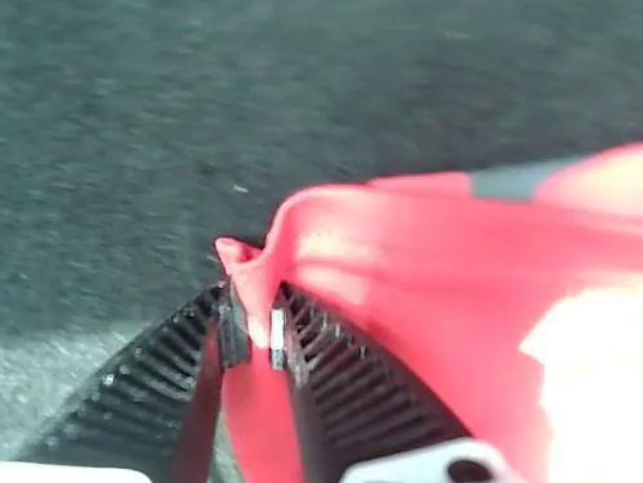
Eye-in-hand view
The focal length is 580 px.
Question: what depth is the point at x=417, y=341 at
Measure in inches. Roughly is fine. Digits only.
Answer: 5

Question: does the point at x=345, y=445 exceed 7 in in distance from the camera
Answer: No.

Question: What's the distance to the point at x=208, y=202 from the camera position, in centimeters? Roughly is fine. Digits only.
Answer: 13

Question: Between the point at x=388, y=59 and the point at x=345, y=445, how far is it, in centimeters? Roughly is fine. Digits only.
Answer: 7

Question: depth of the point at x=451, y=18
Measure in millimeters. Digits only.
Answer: 112

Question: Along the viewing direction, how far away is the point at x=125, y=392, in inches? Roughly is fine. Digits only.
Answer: 4

